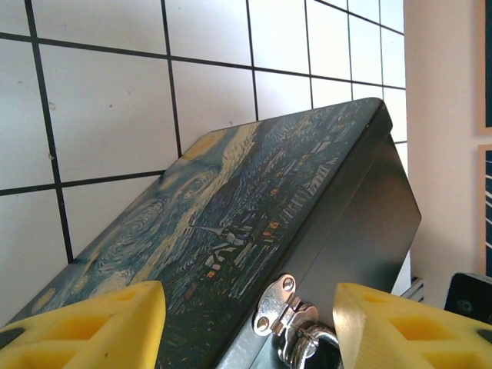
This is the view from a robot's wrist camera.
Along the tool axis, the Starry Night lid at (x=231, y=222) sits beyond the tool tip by 5.0 cm.
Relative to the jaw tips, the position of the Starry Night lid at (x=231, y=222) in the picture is higher.
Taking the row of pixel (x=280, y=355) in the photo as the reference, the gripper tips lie above it.
